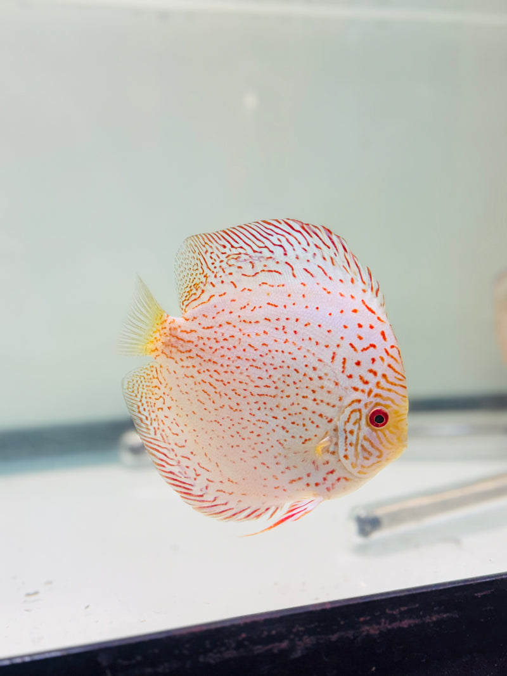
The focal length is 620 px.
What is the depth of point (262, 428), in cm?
24.8
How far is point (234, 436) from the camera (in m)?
0.251
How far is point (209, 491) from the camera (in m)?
0.260
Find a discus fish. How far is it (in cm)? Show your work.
Pixel: (266, 374)
Endpoints: (266, 528), (269, 222)
Size in the image = √((269 - 266)² + (528 - 222)²) = 306 px
True size ≈ 12.5 cm
Depth = focal length · true size / size in the image = 620 · 12.5 / 306 = 25.3 cm
